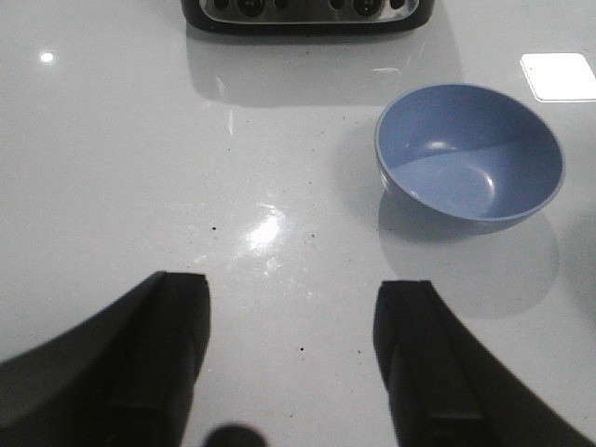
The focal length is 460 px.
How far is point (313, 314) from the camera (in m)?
0.321
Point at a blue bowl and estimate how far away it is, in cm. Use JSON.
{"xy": [470, 154], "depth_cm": 39.4}
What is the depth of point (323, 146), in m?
0.412
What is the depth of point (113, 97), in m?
0.450
